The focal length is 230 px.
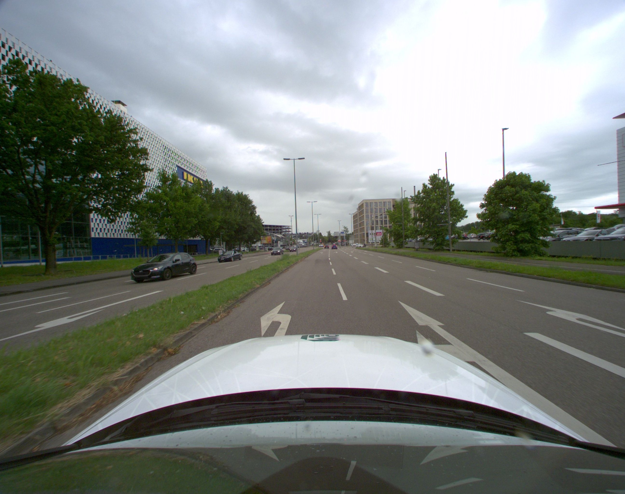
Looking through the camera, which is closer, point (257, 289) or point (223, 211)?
point (257, 289)

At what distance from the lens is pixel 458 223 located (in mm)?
29498

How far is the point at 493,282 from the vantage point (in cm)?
893

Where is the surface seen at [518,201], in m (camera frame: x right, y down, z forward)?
(16.83, -3.69, 19.56)

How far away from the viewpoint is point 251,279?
27.2ft

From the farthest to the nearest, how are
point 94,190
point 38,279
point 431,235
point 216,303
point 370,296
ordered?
point 431,235 > point 94,190 > point 38,279 > point 370,296 > point 216,303

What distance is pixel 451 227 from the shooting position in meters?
26.6

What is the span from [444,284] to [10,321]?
12.2m

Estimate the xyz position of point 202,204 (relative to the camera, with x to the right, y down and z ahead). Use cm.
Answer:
(-2108, -751, 4315)

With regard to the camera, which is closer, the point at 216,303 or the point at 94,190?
the point at 216,303

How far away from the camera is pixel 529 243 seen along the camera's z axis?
1704 cm

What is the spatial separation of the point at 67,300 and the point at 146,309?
5.30 meters

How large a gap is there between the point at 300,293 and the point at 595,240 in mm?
24457

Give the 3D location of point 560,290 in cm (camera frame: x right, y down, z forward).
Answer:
(757, 138, 726)

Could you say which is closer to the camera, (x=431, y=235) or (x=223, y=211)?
(x=431, y=235)

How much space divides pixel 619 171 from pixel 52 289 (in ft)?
330

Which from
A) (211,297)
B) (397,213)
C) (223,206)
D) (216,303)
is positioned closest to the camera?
(216,303)

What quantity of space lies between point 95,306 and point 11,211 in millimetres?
19094

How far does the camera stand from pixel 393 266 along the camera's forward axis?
51.3 ft

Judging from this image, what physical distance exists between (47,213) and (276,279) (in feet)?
66.6

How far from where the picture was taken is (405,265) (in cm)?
1632

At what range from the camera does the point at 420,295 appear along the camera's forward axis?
6.79 metres

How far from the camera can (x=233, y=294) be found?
6.19 meters
